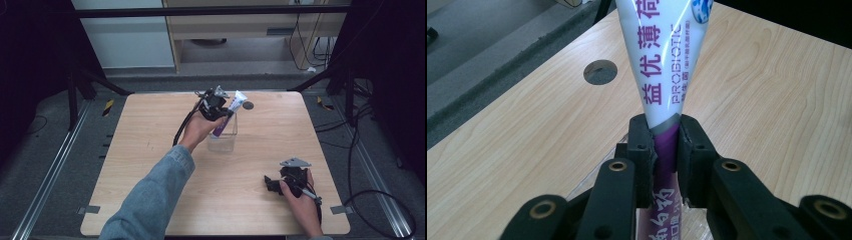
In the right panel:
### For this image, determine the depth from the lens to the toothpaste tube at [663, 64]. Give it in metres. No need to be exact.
0.08 metres.

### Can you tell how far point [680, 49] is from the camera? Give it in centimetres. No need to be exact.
8 centimetres.

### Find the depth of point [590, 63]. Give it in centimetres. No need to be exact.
32 centimetres.

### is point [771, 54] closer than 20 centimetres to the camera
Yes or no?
No.

